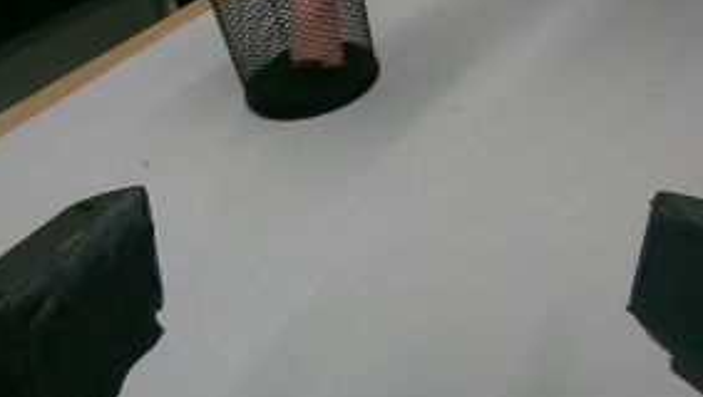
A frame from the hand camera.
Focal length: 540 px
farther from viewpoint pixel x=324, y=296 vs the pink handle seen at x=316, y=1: the pink handle seen at x=316, y=1
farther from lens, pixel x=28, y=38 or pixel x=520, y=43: pixel x=28, y=38
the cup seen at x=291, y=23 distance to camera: 286 mm
